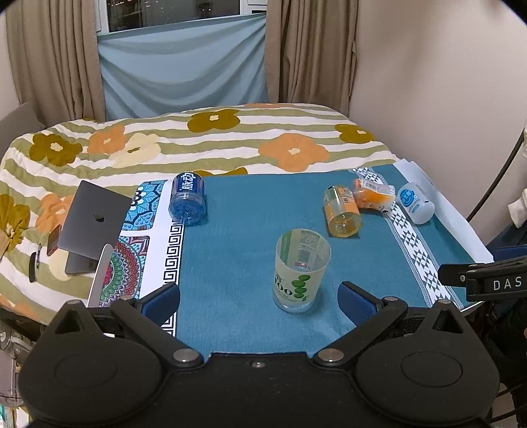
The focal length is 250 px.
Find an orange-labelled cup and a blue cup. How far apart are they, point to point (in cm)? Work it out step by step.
Orange-labelled cup: at (341, 211), depth ≈ 38.0 cm
Blue cup: at (188, 199), depth ≈ 40.2 cm
Offset in the image plane ≈ 25.3 cm
Depth offset = 40.2 − 38.0 = 2.2 cm
Straight-line distance = √(offset in the image plane² + depth offset²) = √(25.3² + 2.2²) = 25.4 cm
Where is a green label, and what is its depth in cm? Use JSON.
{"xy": [299, 284], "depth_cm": 26.9}
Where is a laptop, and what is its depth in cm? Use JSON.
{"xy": [89, 224], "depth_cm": 59.2}
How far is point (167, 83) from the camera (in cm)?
132.7
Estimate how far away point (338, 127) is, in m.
1.14
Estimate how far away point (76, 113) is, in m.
1.14
